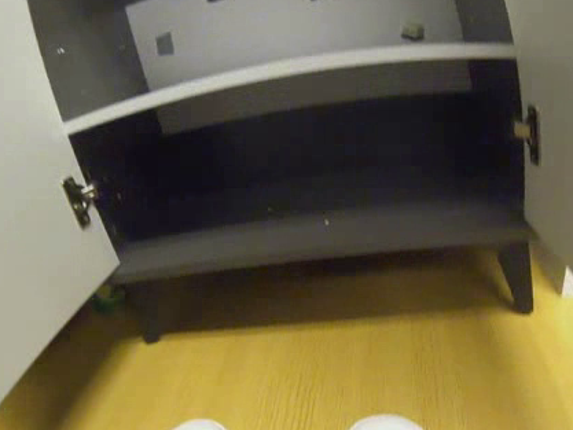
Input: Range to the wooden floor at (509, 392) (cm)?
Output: About 34.0 centimeters.
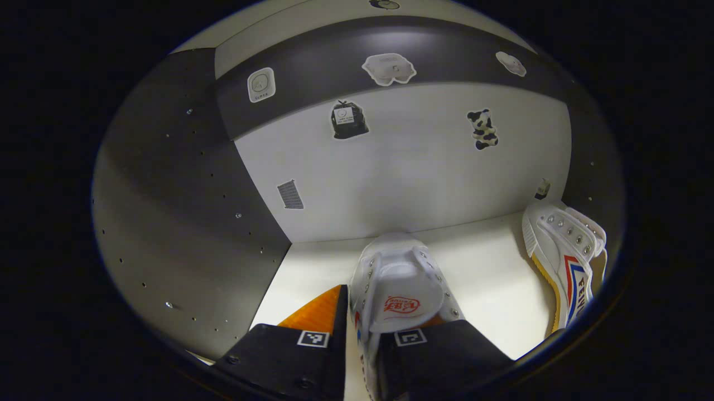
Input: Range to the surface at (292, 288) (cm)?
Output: About 20.8 centimeters.
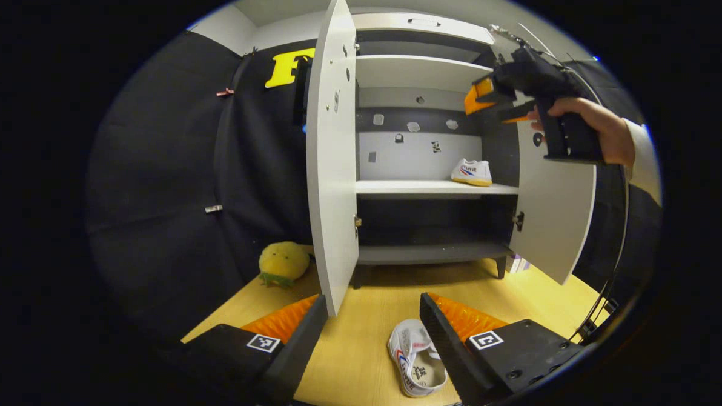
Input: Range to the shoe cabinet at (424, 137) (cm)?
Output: About 68.7 centimeters.
